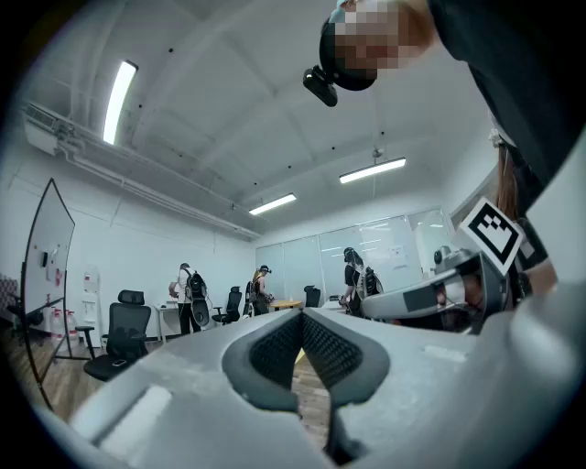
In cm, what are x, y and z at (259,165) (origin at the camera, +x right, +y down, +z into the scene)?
(-76.9, -159.6, 274.1)

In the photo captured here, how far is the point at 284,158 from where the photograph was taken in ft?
8.560

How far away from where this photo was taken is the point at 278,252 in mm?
3771

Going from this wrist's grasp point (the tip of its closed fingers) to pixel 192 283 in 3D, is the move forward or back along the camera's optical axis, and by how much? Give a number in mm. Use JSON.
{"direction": "forward", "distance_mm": 1733}

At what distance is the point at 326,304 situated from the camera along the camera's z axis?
2.193 m

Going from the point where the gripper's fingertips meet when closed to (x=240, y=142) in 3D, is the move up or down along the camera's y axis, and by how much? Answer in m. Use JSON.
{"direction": "up", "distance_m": 1.833}

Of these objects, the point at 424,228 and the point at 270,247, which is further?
the point at 270,247

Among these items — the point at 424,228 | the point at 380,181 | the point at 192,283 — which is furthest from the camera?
the point at 380,181

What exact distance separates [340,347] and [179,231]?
11.543ft

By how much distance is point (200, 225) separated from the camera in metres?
2.977

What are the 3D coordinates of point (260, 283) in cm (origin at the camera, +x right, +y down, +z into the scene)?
(-66.3, 85.6, 254.1)

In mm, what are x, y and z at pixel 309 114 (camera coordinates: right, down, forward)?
(222, -1990, 1775)

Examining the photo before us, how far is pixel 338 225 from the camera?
3.146m

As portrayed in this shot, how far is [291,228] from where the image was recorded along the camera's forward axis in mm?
3749

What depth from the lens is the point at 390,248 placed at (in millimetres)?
2492

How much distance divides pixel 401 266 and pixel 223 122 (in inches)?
162.50

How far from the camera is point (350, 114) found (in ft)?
5.693

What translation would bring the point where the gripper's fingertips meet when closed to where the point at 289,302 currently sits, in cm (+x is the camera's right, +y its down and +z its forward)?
(-12.1, 129.5, 265.8)

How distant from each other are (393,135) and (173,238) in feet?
15.871

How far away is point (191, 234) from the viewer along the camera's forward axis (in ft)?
9.002

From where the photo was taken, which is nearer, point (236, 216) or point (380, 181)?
point (380, 181)

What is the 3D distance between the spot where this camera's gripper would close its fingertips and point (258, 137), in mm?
2820

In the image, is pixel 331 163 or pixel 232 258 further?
pixel 232 258

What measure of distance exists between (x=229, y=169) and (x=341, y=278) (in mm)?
3457

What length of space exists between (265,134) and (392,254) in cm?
329.7

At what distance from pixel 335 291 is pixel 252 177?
3.231 meters

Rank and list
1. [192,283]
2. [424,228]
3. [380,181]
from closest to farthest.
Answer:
[192,283], [424,228], [380,181]
